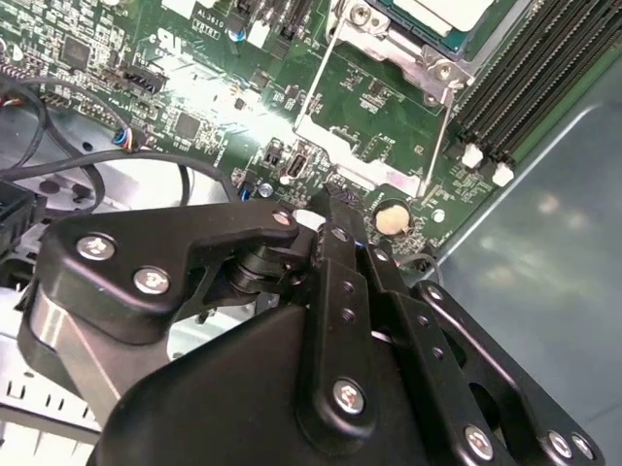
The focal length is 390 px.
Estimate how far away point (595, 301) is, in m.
0.230
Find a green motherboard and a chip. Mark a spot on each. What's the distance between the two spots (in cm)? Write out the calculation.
Green motherboard: at (219, 101), depth ≈ 19.1 cm
Chip: at (76, 53), depth ≈ 18.0 cm
Difference across the image ≈ 6.8 cm
Depth difference = 19.1 - 18.0 = 1.1 cm
Distance = sqrt(difference across the image^2 + depth difference^2) = sqrt(6.8^2 + 1.1^2) = 6.9 cm
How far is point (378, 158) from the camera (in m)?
0.207
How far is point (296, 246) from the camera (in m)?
0.118
